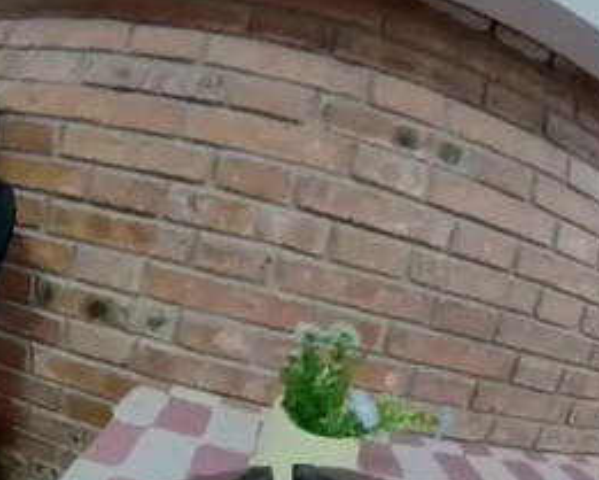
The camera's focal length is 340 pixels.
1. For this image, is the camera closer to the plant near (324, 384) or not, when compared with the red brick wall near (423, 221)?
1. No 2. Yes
2.
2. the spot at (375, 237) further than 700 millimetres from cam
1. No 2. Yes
1.
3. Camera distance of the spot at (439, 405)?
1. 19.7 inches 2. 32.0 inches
1.
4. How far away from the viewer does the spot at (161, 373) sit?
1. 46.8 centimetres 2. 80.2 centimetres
1.
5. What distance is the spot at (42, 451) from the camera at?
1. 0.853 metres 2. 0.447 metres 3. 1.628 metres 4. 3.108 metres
2.
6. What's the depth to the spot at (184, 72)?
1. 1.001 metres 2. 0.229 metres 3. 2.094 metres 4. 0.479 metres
4.
